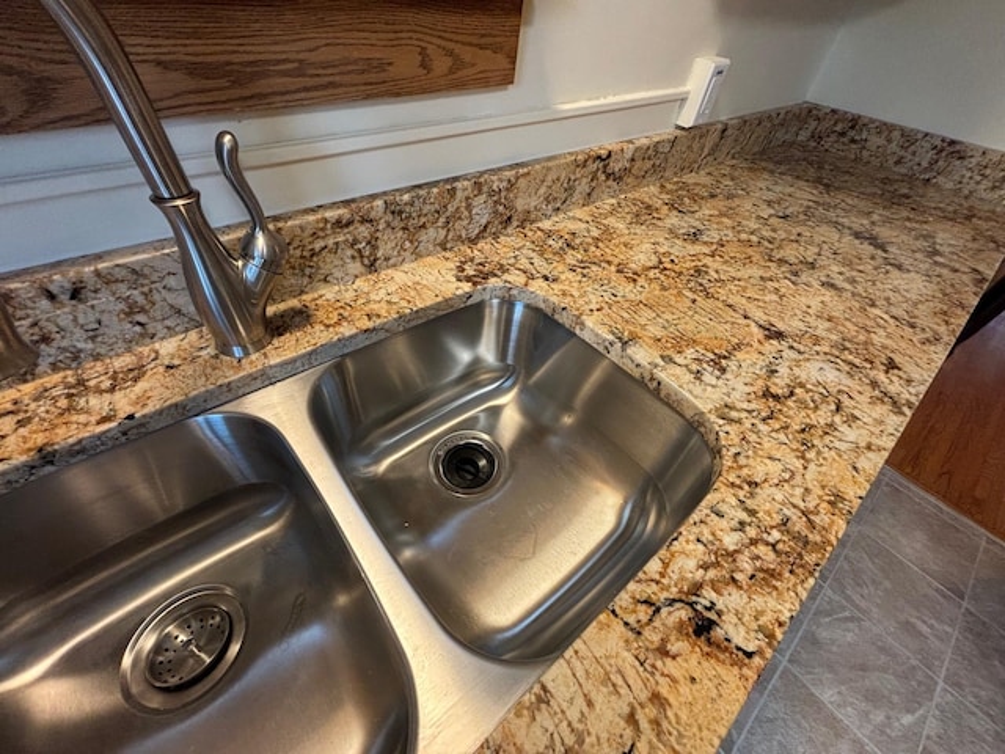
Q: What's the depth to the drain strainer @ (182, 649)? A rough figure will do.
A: 41 centimetres
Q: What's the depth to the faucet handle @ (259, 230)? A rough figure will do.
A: 38 centimetres
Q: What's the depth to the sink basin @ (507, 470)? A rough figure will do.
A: 53 centimetres
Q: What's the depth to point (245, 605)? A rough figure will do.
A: 43 centimetres
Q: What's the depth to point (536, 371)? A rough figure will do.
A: 56 centimetres
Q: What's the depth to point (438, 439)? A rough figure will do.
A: 55 centimetres
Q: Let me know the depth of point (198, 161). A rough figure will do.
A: 40 centimetres
